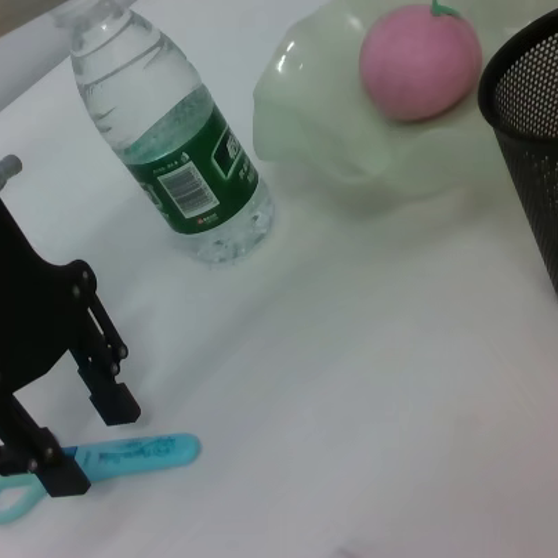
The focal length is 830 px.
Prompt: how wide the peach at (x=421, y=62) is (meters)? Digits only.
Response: 0.06

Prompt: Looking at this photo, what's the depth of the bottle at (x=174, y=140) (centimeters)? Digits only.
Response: 42

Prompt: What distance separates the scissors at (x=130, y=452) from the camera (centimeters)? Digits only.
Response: 39

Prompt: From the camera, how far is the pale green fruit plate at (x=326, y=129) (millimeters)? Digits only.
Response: 490

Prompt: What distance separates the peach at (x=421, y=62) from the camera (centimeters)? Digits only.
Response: 44

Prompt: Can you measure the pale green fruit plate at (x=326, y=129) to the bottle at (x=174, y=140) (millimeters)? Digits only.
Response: 109

